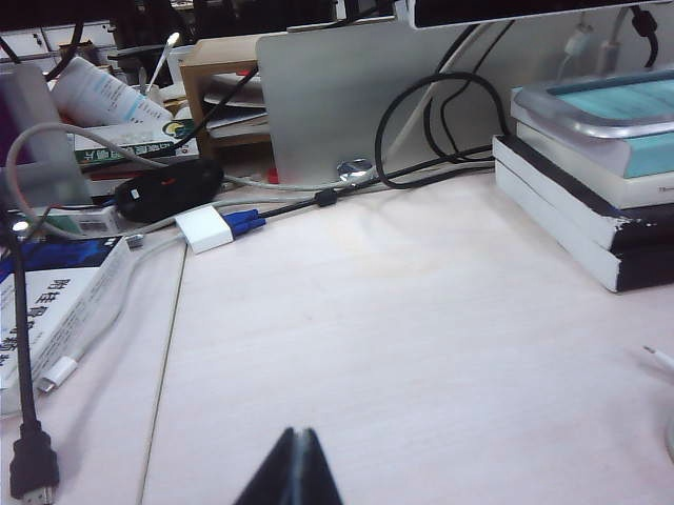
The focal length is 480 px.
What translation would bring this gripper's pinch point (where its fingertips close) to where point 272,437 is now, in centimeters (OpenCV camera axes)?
(-3.2, 6.6, 17.6)

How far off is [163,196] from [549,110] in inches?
14.86

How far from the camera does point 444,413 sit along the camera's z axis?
27.3cm

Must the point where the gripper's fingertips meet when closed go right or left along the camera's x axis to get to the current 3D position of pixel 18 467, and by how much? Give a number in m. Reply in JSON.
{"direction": "left", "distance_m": 0.163}

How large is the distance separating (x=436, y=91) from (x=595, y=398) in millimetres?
346

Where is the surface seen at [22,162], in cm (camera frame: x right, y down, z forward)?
(-32.4, -9.2, 48.1)

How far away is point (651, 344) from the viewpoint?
1.002 ft

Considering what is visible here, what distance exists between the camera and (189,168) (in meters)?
0.52

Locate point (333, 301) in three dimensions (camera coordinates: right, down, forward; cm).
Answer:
(-1.0, 3.7, 37.3)

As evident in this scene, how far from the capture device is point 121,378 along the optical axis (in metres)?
0.32

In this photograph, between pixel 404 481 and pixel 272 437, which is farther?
pixel 272 437

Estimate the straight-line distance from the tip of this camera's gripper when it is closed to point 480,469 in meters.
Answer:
0.18

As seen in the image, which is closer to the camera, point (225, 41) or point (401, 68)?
point (401, 68)

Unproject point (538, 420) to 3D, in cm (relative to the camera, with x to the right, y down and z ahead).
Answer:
(10.6, 9.2, 26.5)

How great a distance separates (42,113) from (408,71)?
0.36 meters

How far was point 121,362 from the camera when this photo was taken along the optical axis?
333mm

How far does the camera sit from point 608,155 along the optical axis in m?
0.36

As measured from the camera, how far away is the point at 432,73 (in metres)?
0.51

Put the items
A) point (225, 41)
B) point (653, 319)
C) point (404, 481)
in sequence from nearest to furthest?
point (404, 481)
point (653, 319)
point (225, 41)

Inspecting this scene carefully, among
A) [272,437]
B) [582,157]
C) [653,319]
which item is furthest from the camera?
[582,157]

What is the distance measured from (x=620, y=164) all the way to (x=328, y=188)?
10.99 inches

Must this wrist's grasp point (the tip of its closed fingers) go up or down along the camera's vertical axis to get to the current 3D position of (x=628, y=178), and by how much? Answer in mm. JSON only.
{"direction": "up", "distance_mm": 93}

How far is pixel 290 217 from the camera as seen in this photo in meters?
0.50

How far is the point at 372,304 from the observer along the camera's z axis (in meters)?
0.36

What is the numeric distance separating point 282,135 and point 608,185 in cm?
32.0

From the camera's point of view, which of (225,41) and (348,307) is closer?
(348,307)

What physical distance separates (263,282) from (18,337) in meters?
0.17
